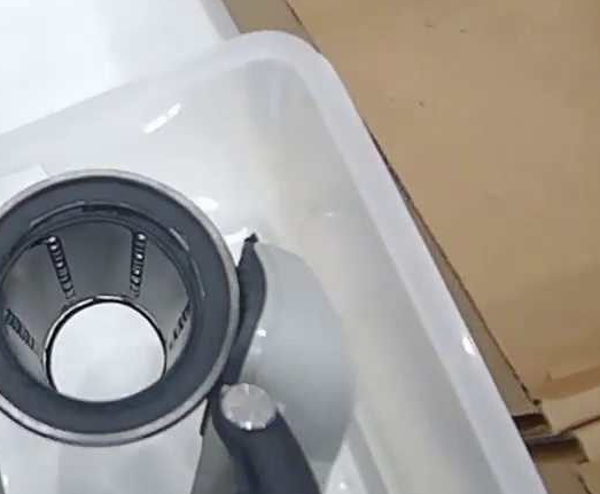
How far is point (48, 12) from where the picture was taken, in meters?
0.279 m
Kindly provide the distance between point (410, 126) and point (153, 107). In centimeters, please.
13.3 cm
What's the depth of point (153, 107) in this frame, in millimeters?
151 mm
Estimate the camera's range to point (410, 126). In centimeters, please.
25.4 cm
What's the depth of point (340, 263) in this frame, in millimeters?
174 mm
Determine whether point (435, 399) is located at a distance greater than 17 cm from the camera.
no
